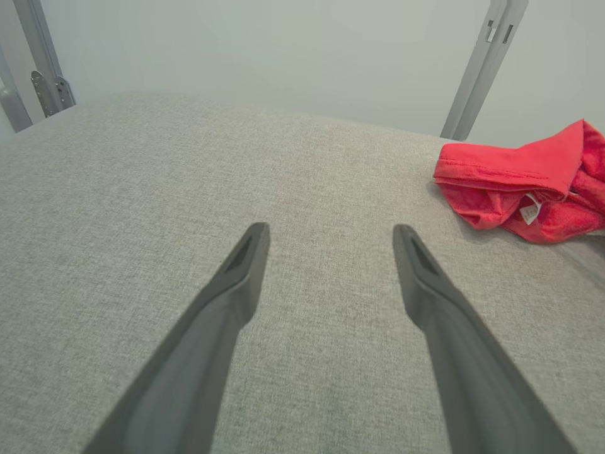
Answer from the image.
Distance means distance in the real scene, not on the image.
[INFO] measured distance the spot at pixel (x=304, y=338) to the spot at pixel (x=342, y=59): 65.1 centimetres.
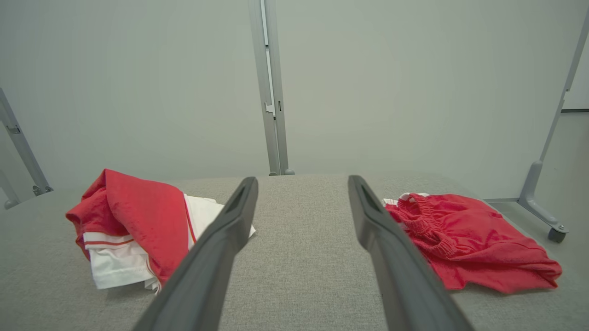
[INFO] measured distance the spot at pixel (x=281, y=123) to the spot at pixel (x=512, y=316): 73.1 centimetres.
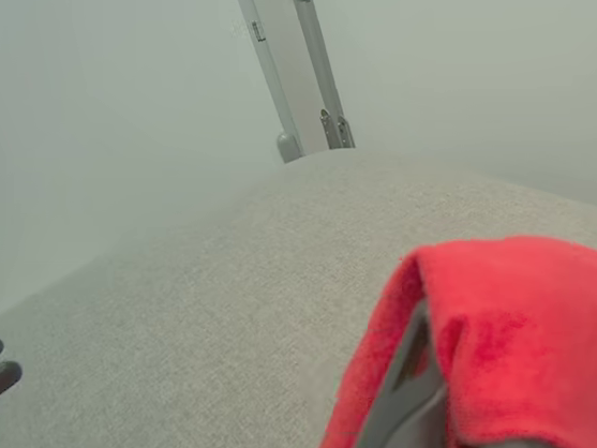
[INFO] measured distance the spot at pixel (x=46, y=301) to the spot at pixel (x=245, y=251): 20.9 centimetres.
